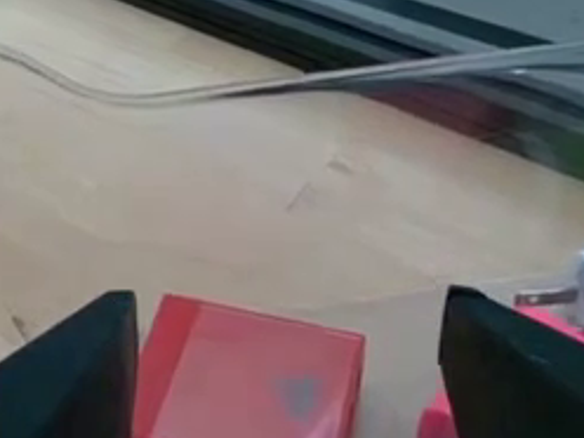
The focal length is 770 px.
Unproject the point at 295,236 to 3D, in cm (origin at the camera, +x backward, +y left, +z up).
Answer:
(-25.5, 0.0, -0.6)

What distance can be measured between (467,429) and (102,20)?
0.287 metres

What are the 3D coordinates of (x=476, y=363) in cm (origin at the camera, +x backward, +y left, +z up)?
(-9.6, -2.2, -1.8)

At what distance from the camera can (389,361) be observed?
225 millimetres

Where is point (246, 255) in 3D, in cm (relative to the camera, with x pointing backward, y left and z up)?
(-25.1, 1.6, -1.2)

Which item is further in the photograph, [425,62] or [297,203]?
[425,62]

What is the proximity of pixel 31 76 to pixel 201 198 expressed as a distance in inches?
4.19

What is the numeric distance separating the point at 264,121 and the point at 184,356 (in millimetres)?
122

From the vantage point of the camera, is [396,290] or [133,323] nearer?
[133,323]

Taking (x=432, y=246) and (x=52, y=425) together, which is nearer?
(x=52, y=425)

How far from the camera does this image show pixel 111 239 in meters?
0.257

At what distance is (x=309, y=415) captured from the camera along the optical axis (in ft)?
0.605

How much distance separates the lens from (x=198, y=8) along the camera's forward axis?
32.7 centimetres

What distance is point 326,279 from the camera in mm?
244

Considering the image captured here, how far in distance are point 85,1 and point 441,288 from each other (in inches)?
8.55

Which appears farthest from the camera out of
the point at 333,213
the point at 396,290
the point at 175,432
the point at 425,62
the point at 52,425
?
the point at 425,62

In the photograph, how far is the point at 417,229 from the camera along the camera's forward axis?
0.256 meters

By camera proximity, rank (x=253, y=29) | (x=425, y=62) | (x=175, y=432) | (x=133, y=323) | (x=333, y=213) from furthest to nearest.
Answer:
(x=253, y=29), (x=425, y=62), (x=333, y=213), (x=175, y=432), (x=133, y=323)

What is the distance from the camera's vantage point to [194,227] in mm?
259

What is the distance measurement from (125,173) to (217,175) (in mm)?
34

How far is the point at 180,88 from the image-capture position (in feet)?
1.003

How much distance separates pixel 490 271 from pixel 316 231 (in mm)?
56

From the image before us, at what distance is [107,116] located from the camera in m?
0.296
